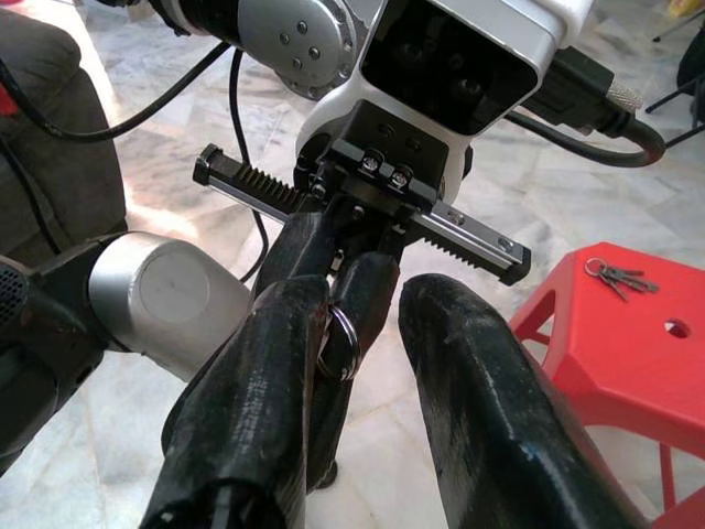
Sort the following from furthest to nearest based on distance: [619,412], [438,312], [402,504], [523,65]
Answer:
[402,504] → [619,412] → [523,65] → [438,312]

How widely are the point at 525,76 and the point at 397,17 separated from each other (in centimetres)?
3.6

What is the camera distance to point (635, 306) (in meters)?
0.555

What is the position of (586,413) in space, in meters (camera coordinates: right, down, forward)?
(0.307, 0.197, 0.563)

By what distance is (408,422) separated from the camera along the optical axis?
88.9 centimetres

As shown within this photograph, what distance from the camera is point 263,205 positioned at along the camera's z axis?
0.162 m

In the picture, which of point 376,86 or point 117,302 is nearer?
point 376,86

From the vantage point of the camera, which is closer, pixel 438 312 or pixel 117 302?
pixel 438 312

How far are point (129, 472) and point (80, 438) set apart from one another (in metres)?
0.133

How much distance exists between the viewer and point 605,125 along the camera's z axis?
14.0cm

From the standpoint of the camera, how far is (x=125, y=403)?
2.988ft

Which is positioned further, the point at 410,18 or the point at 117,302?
the point at 117,302

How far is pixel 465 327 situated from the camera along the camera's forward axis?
70 millimetres

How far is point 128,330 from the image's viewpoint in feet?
0.970

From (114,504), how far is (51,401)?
0.697m

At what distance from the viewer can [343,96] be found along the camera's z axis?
0.151m

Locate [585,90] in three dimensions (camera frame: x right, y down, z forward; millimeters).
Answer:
(74, -53, 136)

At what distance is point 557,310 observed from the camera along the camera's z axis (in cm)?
62.9

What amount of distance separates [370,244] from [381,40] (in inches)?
2.32

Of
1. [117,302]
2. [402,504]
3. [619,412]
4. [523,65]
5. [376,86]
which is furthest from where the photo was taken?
[402,504]

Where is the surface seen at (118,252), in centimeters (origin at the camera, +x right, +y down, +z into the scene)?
(-15.8, -0.6, 30.1)

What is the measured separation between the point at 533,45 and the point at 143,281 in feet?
0.887

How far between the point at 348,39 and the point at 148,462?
89.6cm
